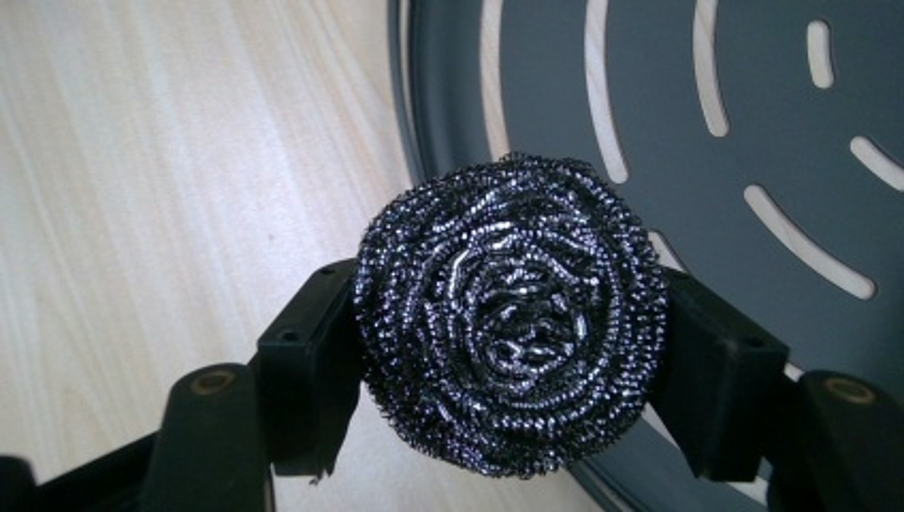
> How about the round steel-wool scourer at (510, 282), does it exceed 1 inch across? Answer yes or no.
yes
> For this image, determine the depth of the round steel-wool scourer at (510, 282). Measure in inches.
about 2.5 inches
